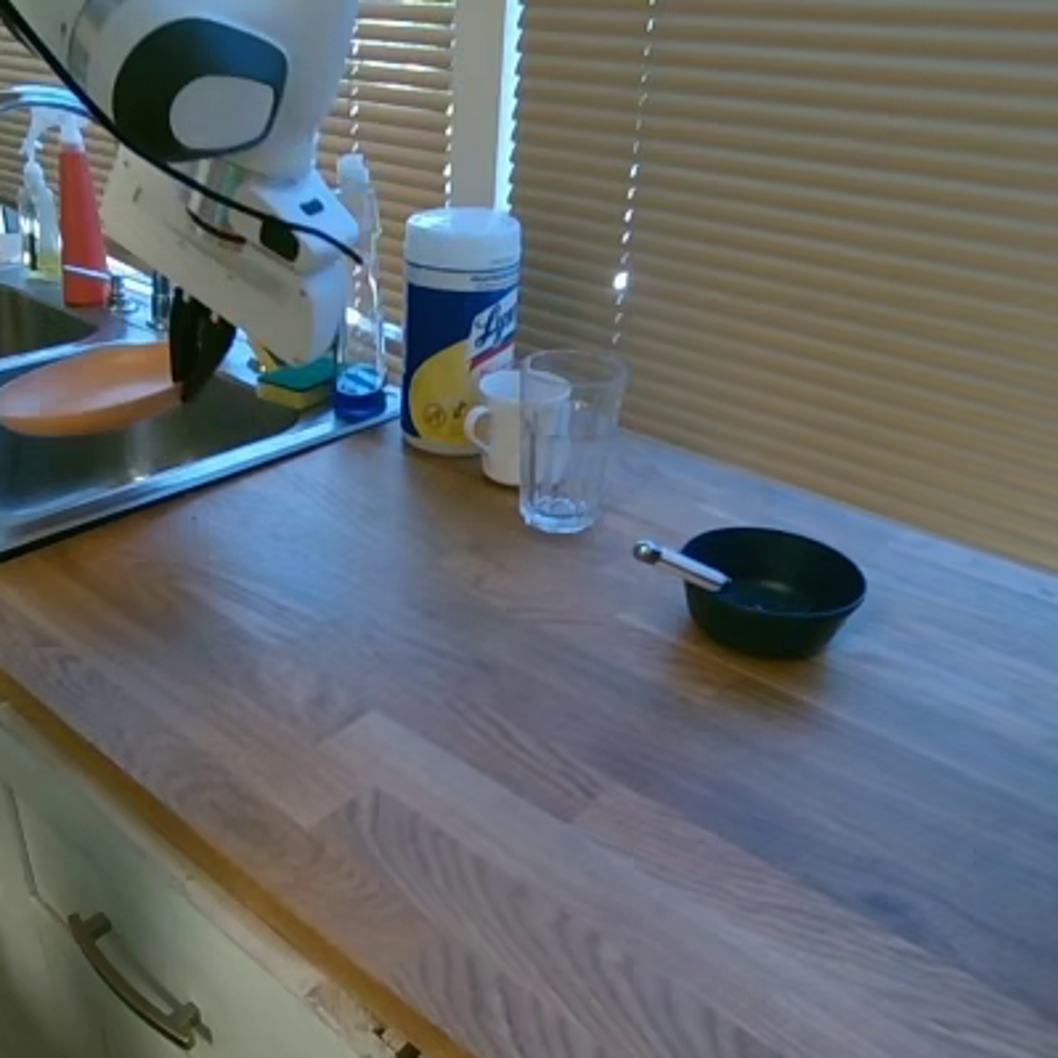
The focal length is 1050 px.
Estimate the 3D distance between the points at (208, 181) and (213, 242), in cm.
6.2
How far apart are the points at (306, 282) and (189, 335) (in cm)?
13.8
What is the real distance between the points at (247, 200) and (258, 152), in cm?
3.0
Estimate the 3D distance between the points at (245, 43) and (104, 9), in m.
0.076
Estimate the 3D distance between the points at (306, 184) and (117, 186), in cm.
15.0
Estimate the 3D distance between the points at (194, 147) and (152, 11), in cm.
7.0
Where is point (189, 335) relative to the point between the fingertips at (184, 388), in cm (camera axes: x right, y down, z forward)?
1.3, -3.1, -4.6
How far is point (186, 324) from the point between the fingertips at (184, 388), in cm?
6.5
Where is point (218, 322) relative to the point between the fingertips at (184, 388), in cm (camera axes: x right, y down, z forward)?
3.9, -3.5, -6.9
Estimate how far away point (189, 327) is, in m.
0.799
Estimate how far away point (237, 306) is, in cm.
75.5
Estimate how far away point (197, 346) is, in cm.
80.4
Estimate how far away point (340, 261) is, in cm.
73.2
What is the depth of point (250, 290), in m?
0.742
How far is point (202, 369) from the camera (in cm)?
82.4
